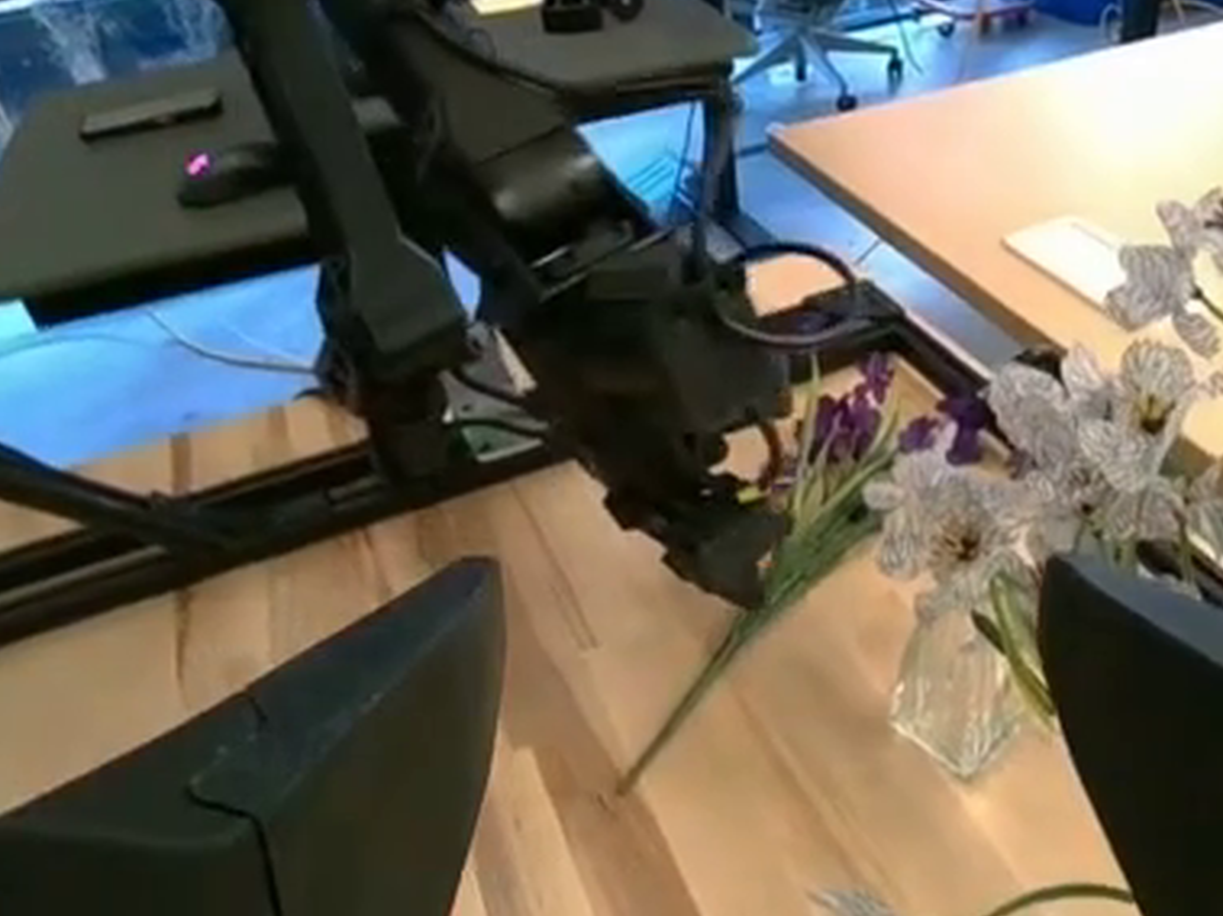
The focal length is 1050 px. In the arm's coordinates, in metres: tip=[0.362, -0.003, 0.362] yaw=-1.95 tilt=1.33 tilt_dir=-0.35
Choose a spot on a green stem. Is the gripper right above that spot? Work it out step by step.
Green stem: at (1014, 904)
Spot straight below the gripper: below the image
Offset right in the image ≈ 0.091 m
Offset up in the image ≈ 0.179 m
Image right, in the arm's axes = (cos(yaw), sin(yaw)) = (cos(-1.95), sin(-1.95)) = (-0.370, -0.929)
Image up, in the arm's axes = (-sin(yaw), cos(yaw)) = (0.929, -0.370)
Move = offset right × image right + offset up × image up = 0.091 × (-0.370, -0.929) + 0.179 × (0.929, -0.370) = (0.133, -0.151) m
New position = tip + move = (0.362, -0.003) + (0.133, -0.151) = (0.495, -0.154) m
Distance to move = √(0.133² + (-0.151)²) = 0.201 m
Lined up (within 0.02 m)? 0.201 ≥ 0.02, so no
